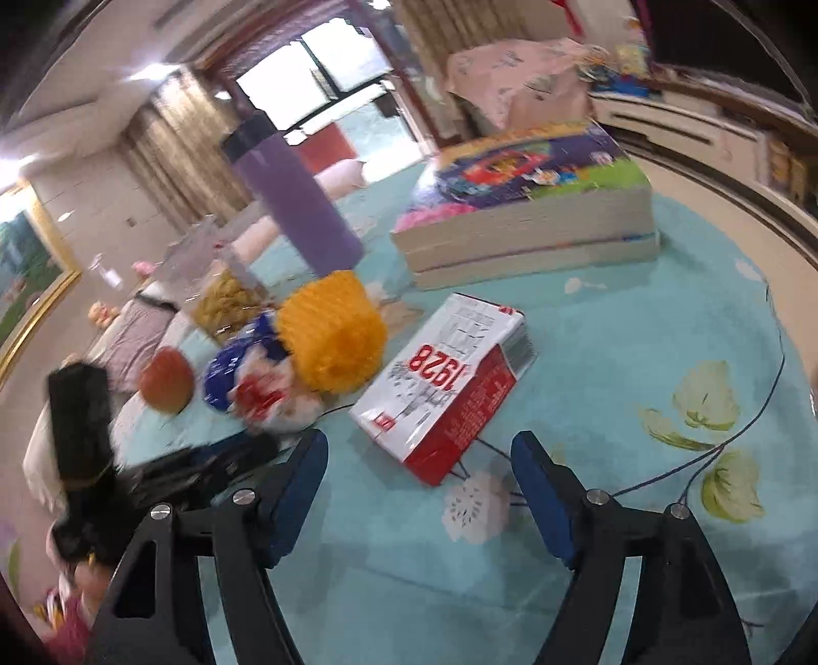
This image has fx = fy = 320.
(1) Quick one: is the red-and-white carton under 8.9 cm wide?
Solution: Yes
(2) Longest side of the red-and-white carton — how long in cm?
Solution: 7.9 cm
